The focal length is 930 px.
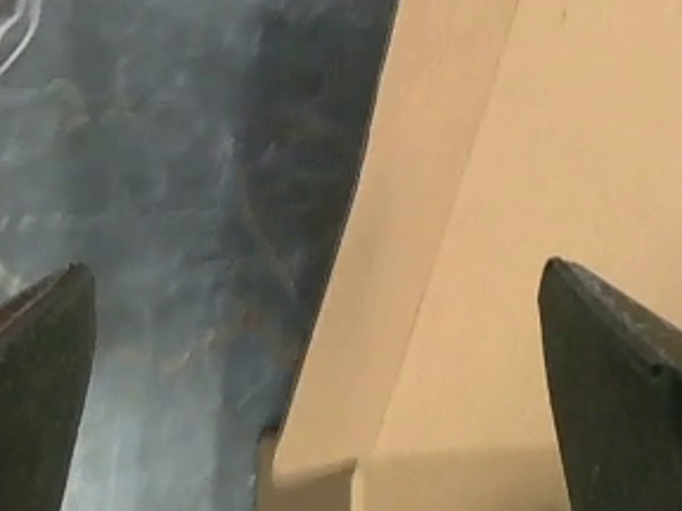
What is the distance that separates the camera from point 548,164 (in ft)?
0.878

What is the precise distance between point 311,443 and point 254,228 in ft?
0.356

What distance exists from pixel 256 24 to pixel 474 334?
0.143m

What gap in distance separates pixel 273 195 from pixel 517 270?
0.105m

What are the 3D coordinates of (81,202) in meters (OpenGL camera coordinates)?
(-0.086, 0.018, -0.305)

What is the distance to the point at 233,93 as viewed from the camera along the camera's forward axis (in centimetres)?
33.5

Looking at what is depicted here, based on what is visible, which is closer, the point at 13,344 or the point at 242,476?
the point at 13,344

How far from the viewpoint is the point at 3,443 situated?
10.9 centimetres

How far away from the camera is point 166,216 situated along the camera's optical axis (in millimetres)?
321

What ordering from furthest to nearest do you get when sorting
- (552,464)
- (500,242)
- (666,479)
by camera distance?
(552,464)
(500,242)
(666,479)

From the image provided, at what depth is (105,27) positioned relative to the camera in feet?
1.010

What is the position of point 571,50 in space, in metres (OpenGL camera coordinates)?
(0.064, 0.057, -0.254)

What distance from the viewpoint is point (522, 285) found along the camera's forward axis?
0.931 feet

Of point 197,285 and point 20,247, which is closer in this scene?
point 20,247

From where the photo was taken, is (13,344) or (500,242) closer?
(13,344)

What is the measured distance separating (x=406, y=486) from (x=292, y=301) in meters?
0.089

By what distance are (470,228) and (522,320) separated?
0.151 feet

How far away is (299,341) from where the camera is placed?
13.88 inches

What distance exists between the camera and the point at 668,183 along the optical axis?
0.995 feet

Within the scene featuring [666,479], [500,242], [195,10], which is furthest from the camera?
[195,10]

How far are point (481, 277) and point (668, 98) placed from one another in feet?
0.273

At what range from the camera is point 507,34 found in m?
0.238

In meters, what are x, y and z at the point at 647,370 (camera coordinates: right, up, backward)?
(0.034, -0.012, -0.104)
